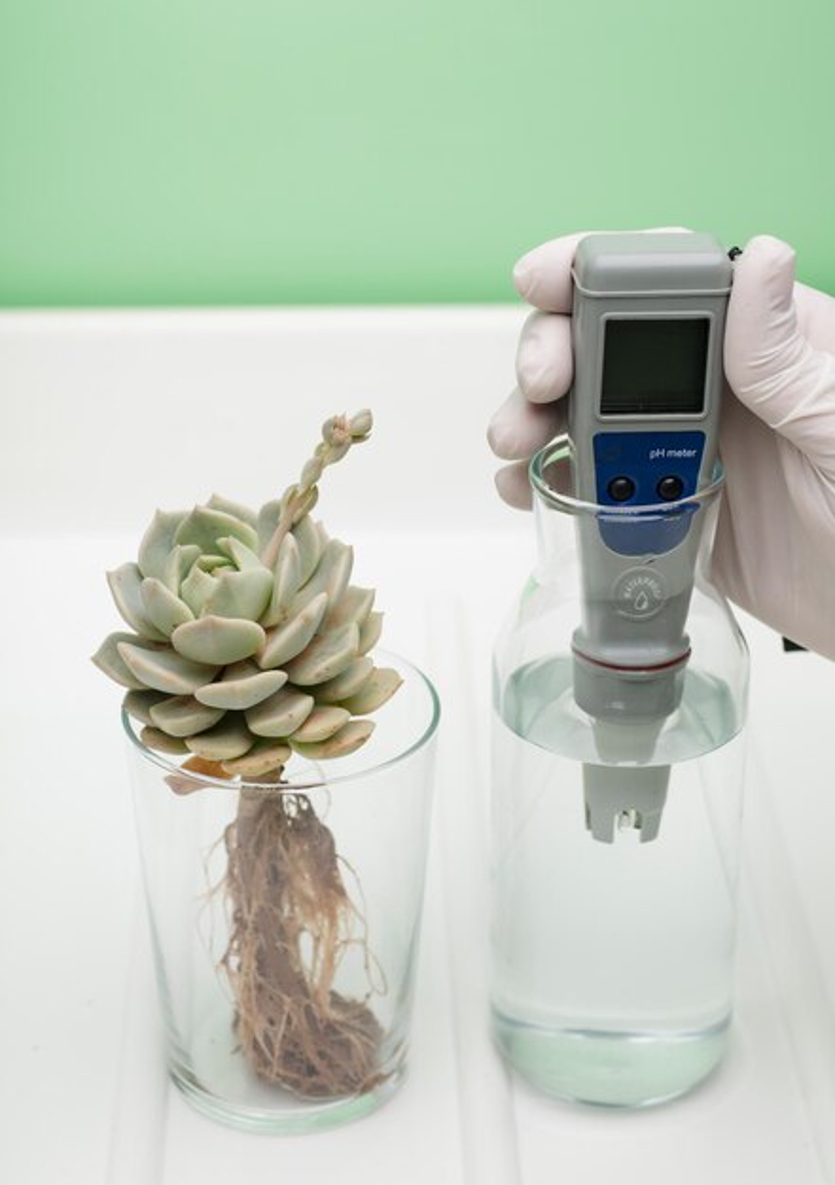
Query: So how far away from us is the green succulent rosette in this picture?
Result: 736 millimeters
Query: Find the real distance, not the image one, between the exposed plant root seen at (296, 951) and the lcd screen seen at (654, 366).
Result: 199 millimeters
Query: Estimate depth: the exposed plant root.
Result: 801 millimeters
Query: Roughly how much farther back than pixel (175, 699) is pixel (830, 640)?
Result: 145 millimeters
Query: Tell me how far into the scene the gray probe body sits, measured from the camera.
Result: 779 millimeters
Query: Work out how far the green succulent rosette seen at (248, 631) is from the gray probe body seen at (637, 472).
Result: 124 millimeters
